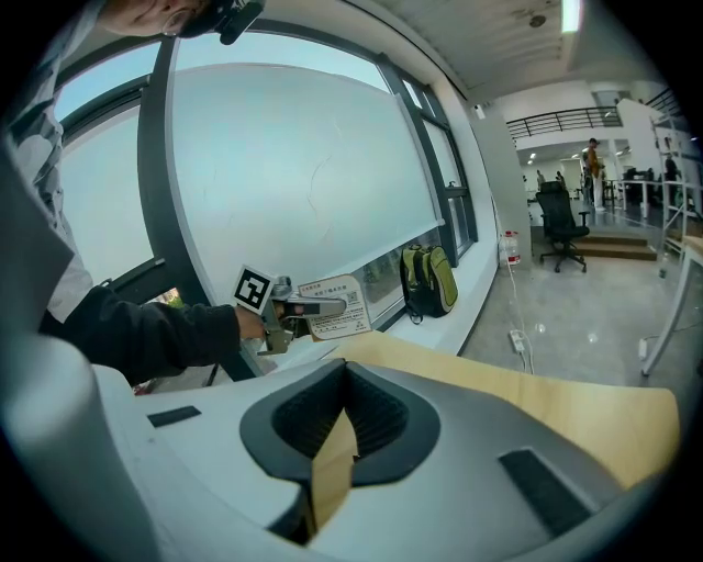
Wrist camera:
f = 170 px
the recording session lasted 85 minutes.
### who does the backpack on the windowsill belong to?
i can't tell who owns it from a photo.

### Quick one: depth of the yellow-green backpack @ column 428, row 282?
80.3 cm

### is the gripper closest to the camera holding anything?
it doesn't look like it's holding anything, there's just something tan showing in the gap between its jaws.

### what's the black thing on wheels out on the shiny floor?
an office chair

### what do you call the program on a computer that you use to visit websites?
a web browser

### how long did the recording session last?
it lasted 85 minutes.

